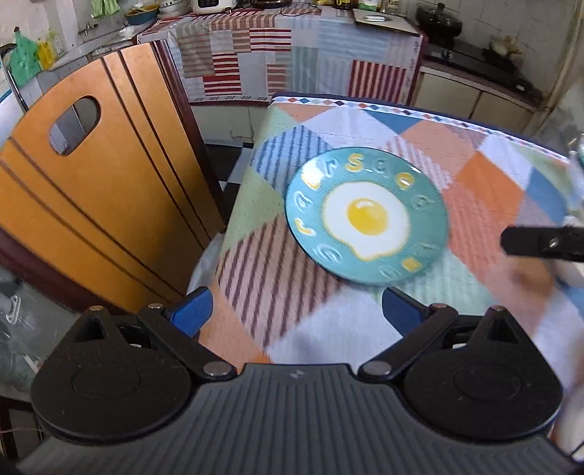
How far is the spot at pixel (432,102) from me, looking through this camera? Use meters. Use a full sentence.

The spot at pixel (432,102) appears at a camera distance of 1.096 m.

Would you say the spot at pixel (340,150) is behind the spot at pixel (443,359), depth-wise, from the camera's view? Reply YES or NO.

YES

Depth reading at the spot at pixel (112,204)? Use meters. Use a full sentence.

The spot at pixel (112,204) is at a depth of 0.328 m.

Does the gap between the lens and the spot at pixel (367,135) exceed 1 m? Reply YES or NO.

NO

Need depth of the spot at pixel (104,228) from the camera. Use meters. Use a full sentence.

The spot at pixel (104,228) is at a depth of 0.315 m.

How much distance separates the camera from the spot at pixel (411,261)? Use meters. Use a full sentence.

From the lens, the spot at pixel (411,261) is about 0.278 m away.

